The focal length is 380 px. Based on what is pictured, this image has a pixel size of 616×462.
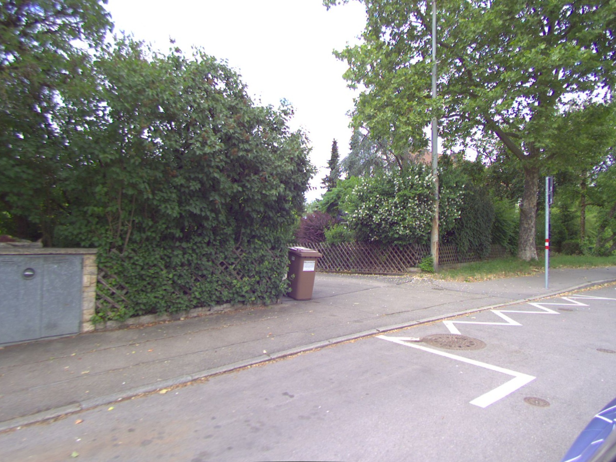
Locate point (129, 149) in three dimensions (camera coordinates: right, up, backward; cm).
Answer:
(-237, 104, -501)

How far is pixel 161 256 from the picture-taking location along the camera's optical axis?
595cm

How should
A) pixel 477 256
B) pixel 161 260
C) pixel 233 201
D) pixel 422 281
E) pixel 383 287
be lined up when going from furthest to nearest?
pixel 477 256, pixel 422 281, pixel 383 287, pixel 233 201, pixel 161 260

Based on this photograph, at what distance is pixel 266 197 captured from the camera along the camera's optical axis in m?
6.64

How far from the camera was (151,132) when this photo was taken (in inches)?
200

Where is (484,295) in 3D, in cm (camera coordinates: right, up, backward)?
(412, -146, -905)

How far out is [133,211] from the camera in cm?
554

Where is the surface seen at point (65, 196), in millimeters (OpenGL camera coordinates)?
(-3514, 486, -5472)

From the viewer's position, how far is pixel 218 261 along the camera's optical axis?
6.55 m

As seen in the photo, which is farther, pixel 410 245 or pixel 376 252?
pixel 376 252

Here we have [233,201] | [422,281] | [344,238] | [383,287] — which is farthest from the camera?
[344,238]

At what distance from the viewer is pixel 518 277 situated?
1187 centimetres

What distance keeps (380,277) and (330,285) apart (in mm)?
2520

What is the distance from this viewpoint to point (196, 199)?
594cm

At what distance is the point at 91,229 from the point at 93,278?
0.68m

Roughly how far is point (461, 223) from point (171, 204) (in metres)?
11.6

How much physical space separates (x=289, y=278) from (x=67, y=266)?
4387 mm

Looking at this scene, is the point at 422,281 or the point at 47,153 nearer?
the point at 47,153

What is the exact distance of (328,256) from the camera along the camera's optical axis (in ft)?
49.0

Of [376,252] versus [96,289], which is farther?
[376,252]

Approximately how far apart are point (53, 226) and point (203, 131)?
2.59 metres

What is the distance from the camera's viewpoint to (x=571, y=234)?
31549mm

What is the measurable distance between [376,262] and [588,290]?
5951mm
